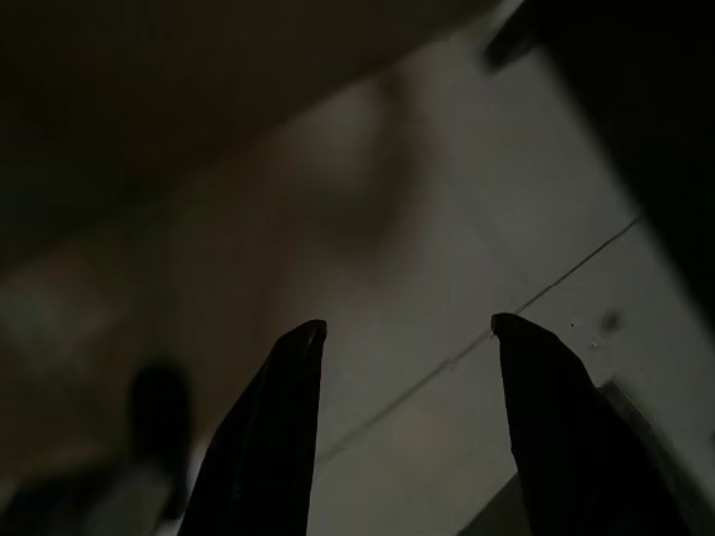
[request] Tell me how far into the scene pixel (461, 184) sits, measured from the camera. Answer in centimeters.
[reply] Approximately 73.3 centimeters.
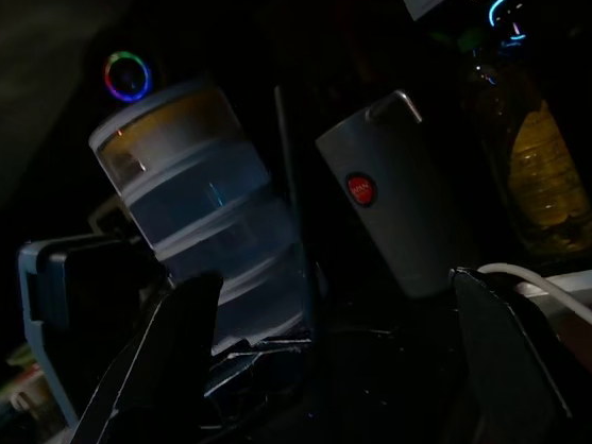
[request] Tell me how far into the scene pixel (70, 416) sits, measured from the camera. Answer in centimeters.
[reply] Approximately 19.2 centimeters.
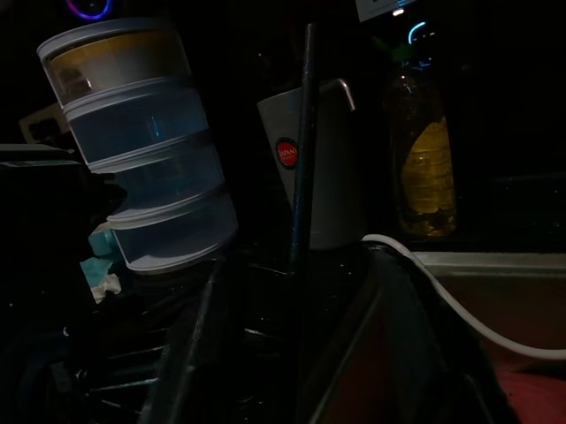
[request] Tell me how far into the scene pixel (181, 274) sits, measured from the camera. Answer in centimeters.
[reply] Approximately 61.0 centimeters.
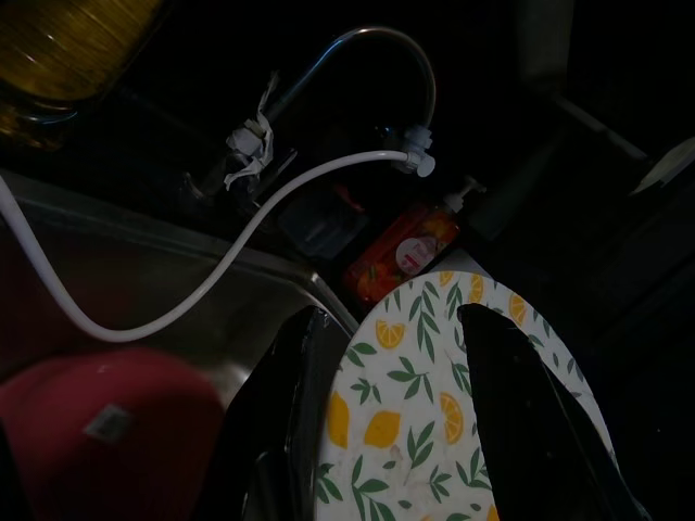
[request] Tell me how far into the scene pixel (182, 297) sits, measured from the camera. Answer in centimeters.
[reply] Approximately 47.8 centimeters.
